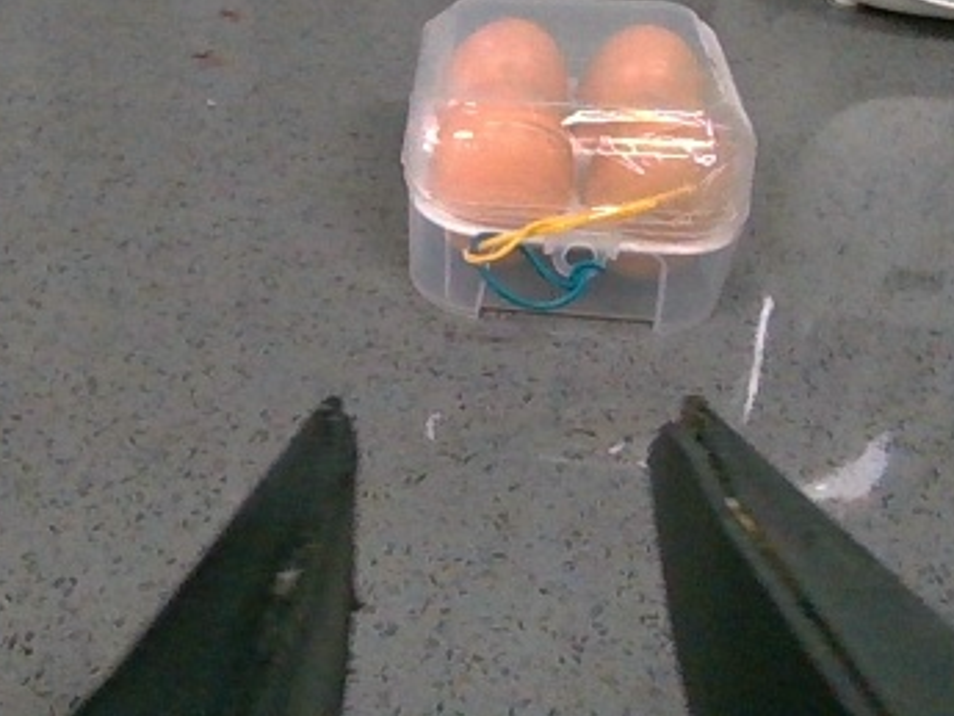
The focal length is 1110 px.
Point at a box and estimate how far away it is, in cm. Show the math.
Position in the image: (582, 147)
Edge pixels: (405, 144), (749, 173)
Size in the image = √((749 - 405)² + (173 - 144)²) = 345 px
Physical size ≈ 9.9 cm
Distance from the camera = focal length · physical size / size in the image = 1110 · 9.9 / 345 = 31.9 cm
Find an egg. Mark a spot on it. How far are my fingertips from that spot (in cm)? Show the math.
Where the fingertips would meet: at (495, 437), depth ≈ 10.2 cm
Egg: at (507, 62), depth ≈ 34.6 cm
Ahead = object depth - fingertip depth = 34.6 - 10.2 = 24.4 cm
Right of the fingertips ≈ 2.5 cm
Down from the fingertips ≈ -6.6 cm
Total distance = √(ahead² + right² + down²) = √(24.4² + 2.5² + (-6.6)²) = 25.4 cm
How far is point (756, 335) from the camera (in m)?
0.326
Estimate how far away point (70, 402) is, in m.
0.290
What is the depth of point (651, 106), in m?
0.324
